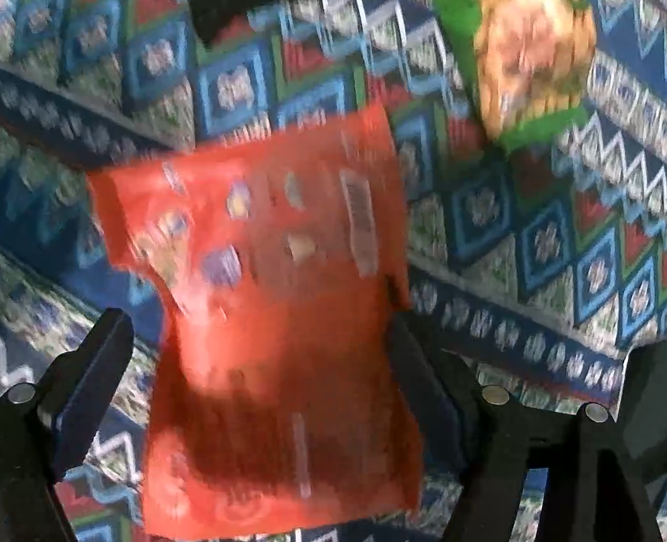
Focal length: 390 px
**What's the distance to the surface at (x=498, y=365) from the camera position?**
about 15.0 centimetres

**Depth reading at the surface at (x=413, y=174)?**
about 14.5 centimetres

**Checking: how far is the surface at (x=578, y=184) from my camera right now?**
about 14.9 centimetres

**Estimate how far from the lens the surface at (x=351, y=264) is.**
about 12.4 centimetres

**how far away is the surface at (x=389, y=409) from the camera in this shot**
about 12.4 centimetres

